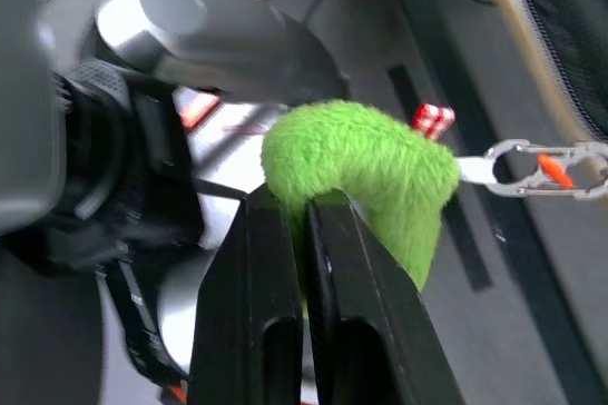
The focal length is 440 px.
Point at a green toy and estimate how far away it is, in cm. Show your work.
Pixel: (346, 146)
Edges: (265, 136), (440, 219)
Apparent size = sqrt((440 - 265)^2 + (219 - 136)^2) = 194 px
Physical size: about 4.4 cm
Distance from the camera = focal length * physical size / apparent size = 440 * 4.4 / 194 = 10.0 cm
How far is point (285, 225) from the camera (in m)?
0.078
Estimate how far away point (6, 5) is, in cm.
12.2
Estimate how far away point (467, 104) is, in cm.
89.4
